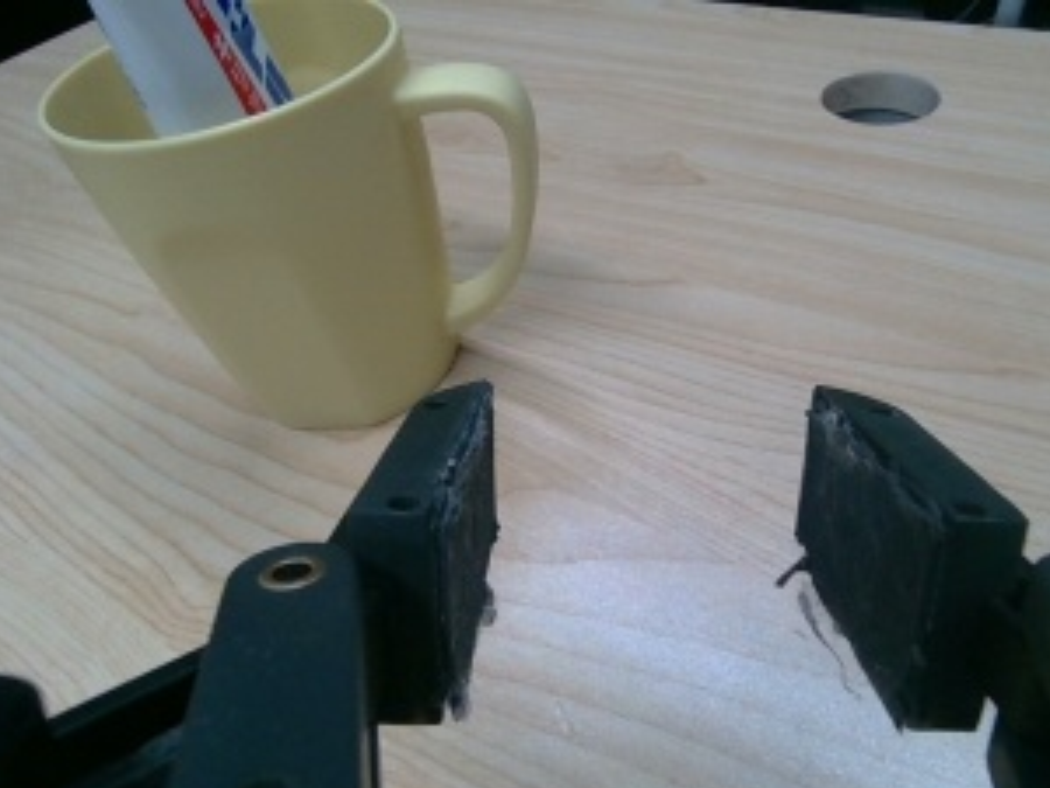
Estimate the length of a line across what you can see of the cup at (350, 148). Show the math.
True size ~ 9.5 cm
Opposite edges: (165, 297), (458, 63)
Size in pixels = sqrt((458 - 165)**2 + (297 - 63)**2) = 375 px
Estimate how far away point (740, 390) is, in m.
0.23
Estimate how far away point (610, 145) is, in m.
0.33
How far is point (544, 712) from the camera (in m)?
0.17
